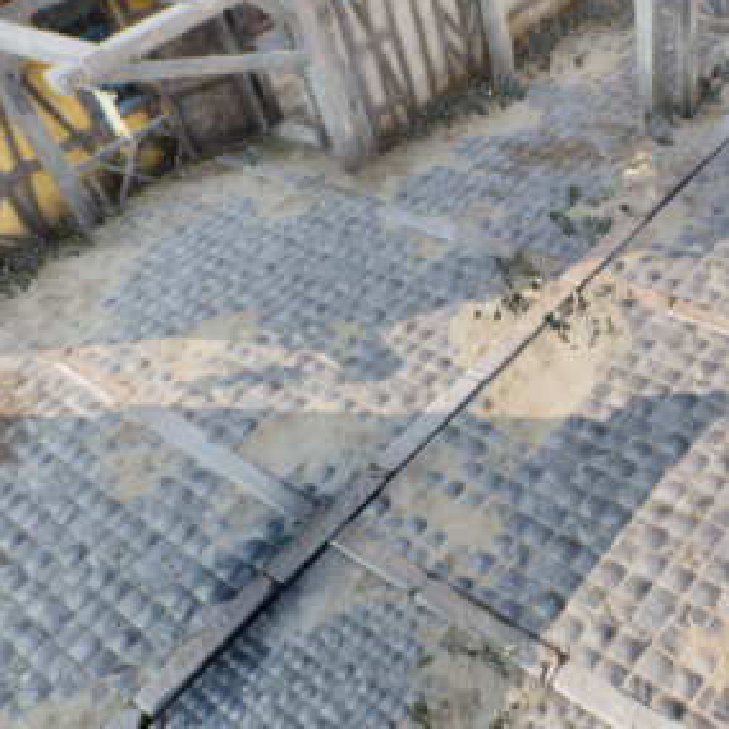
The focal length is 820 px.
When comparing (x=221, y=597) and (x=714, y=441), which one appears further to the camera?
(x=221, y=597)

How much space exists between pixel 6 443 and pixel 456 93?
806 centimetres

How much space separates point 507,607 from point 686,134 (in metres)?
7.51

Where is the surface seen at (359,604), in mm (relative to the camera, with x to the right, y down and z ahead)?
(-3, 2077, 6989)

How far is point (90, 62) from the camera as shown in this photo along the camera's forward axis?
9.41m

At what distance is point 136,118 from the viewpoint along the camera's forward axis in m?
13.4

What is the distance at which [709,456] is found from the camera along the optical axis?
22.7 feet

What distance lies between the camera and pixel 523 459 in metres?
7.58

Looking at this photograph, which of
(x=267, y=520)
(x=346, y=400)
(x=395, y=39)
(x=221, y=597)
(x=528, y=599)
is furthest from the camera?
(x=395, y=39)

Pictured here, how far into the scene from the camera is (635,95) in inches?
472

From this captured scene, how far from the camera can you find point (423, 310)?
9653 mm

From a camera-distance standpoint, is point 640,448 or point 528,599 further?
point 640,448

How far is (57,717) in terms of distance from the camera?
709cm

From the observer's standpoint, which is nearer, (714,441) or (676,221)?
(714,441)

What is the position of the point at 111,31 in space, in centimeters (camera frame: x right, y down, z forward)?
(-329, -451, 1280)

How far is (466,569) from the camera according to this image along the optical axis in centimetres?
687

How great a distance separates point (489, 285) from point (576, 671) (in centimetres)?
500

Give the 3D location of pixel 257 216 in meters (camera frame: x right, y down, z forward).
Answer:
(-1.35, -2.01, 12.25)

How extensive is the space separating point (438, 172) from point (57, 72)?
4.75m

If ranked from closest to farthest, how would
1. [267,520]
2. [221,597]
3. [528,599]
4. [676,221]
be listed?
1. [528,599]
2. [221,597]
3. [267,520]
4. [676,221]

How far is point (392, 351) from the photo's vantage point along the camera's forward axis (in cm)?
927

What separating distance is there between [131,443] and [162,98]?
611cm

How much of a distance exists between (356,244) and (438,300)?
181 cm
